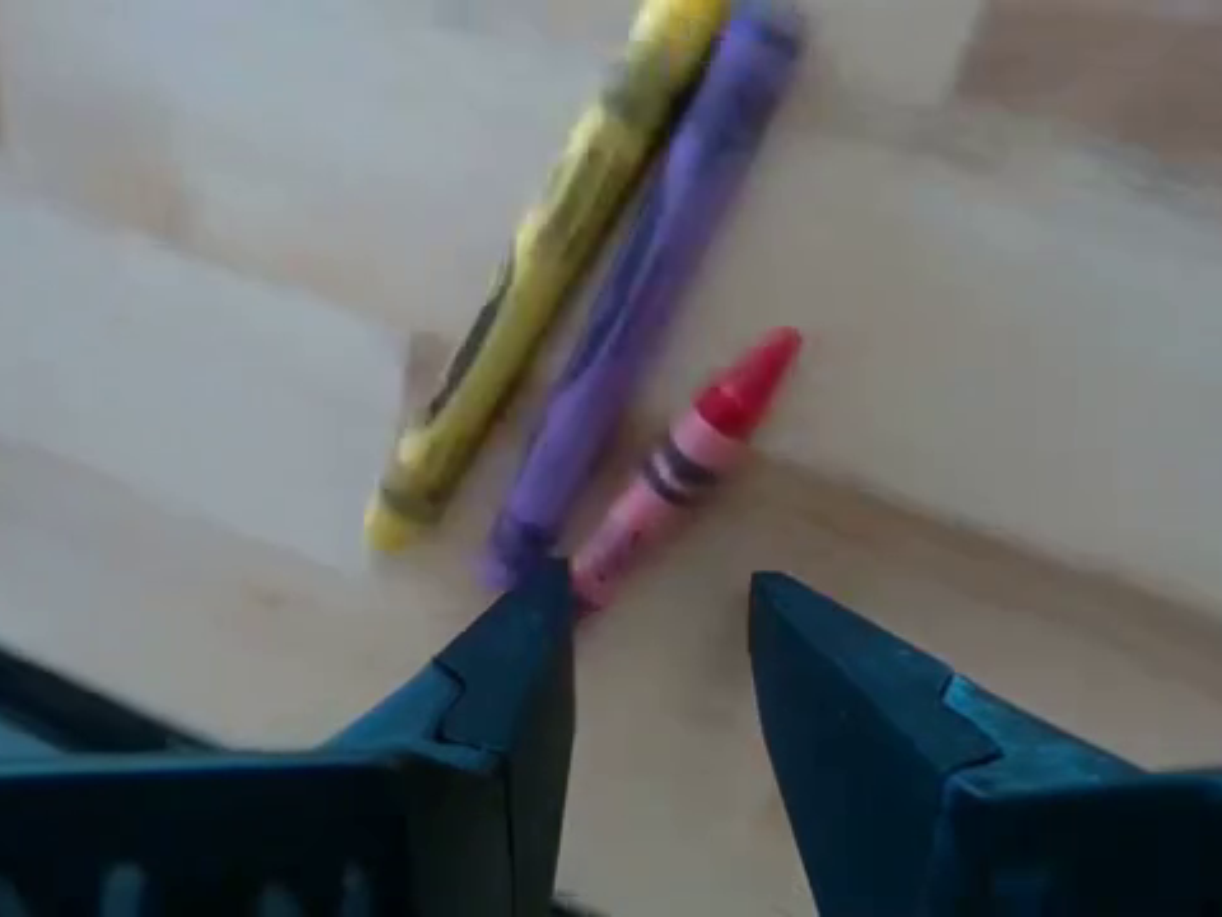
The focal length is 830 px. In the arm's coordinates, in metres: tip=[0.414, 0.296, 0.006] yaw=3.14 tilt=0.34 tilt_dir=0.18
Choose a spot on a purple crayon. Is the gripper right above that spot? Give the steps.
Purple crayon: pixel (640, 281)
Spot straight below the gripper: (692, 576)
Gap right in the picture ≈ -0.007 m
Gap up in the picture ≈ 0.042 m
Picture right, in the arm's axes = (cos(yaw), sin(yaw)) = (cos(3.14), sin(3.14)) = (-1.000, 0.002)
Picture up, in the arm's axes = (-sin(yaw), cos(yaw)) = (-0.002, -1.000)
Move = gap right * picture right + gap up * picture up = -0.007 * (-1.000, 0.002) + 0.042 * (-0.002, -1.000) = (0.007, -0.042) m
New position = tip + move = (0.414, 0.296) + (0.007, -0.042) = (0.421, 0.254) m
Distance to move = sqrt(0.007^2 + (-0.042)^2) = 0.043 m
Lined up (within 0.02 m)? 0.043 >= 0.02, so no
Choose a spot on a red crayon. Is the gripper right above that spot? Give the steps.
Red crayon: pixel (683, 464)
Spot straight below the gripper: (692, 576)
Gap right in the picture ≈ -0.002 m
Gap up in the picture ≈ 0.018 m
Picture right, in the arm's axes = (cos(yaw), sin(yaw)) = (cos(3.14), sin(3.14)) = (-1.000, 0.002)
Picture up, in the arm's axes = (-sin(yaw), cos(yaw)) = (-0.002, -1.000)
Move = gap right * picture right + gap up * picture up = -0.002 * (-1.000, 0.002) + 0.018 * (-0.002, -1.000) = (0.002, -0.018) m
New position = tip + move = (0.414, 0.296) + (0.002, -0.018) = (0.416, 0.278) m
Distance to move = sqrt(0.002^2 + (-0.018)^2) = 0.018 m
Lined up (within 0.02 m)? 0.018 < 0.02, so yes
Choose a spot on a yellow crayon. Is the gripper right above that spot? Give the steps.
Yellow crayon: pixel (525, 281)
Spot straight below the gripper: (692, 576)
Gap right in the picture ≈ -0.021 m
Gap up in the picture ≈ 0.041 m
Picture right, in the arm's axes = (cos(yaw), sin(yaw)) = (cos(3.14), sin(3.14)) = (-1.000, 0.002)
Picture up, in the arm's axes = (-sin(yaw), cos(yaw)) = (-0.002, -1.000)
Move = gap right * picture right + gap up * picture up = -0.021 * (-1.000, 0.002) + 0.041 * (-0.002, -1.000) = (0.021, -0.041) m
New position = tip + move = (0.414, 0.296) + (0.021, -0.041) = (0.435, 0.255) m
Distance to move = sqrt(0.021^2 + (-0.041)^2) = 0.046 m
Lined up (within 0.02 m)? 0.046 >= 0.02, so no
